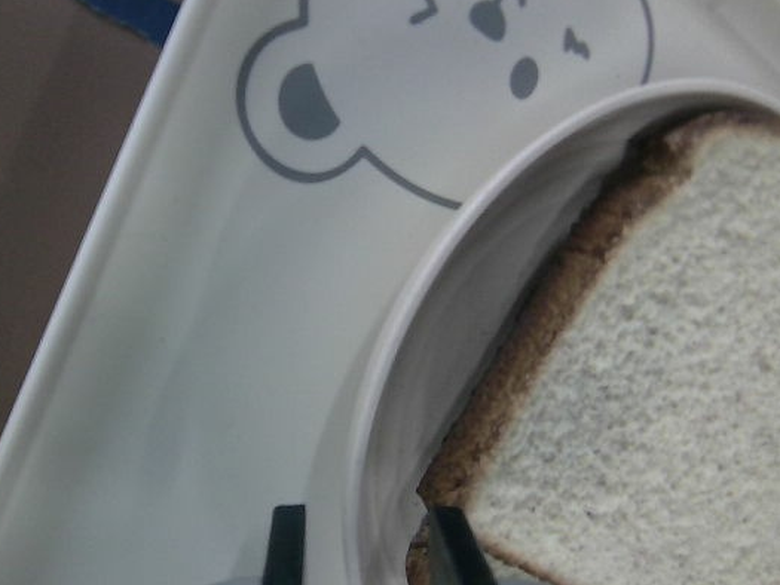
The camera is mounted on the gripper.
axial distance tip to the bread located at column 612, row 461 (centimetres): 1.4
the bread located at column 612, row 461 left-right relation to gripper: right
